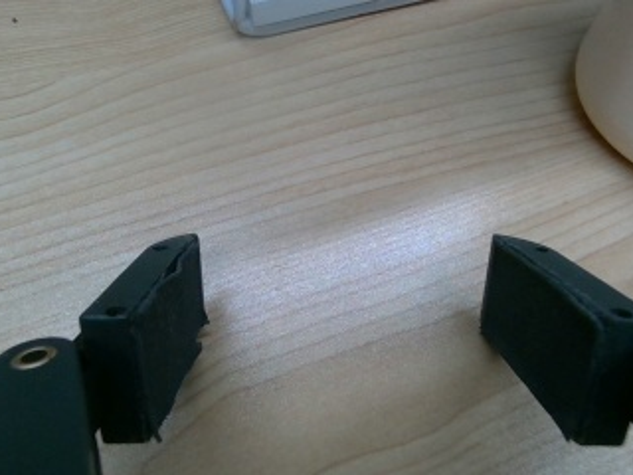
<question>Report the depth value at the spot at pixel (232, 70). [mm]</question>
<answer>That's 149 mm.</answer>
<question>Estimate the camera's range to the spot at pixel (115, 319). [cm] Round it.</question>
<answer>The camera is 6 cm from the spot at pixel (115, 319).</answer>
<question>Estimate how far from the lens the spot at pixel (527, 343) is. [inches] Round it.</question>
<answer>Approximately 3 in.</answer>
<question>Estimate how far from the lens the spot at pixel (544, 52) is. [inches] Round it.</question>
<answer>It's 6 in away.</answer>
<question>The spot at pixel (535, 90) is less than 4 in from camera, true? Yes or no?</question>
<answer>No</answer>
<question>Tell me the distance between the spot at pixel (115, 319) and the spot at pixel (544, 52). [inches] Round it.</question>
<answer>It's about 7 in.</answer>
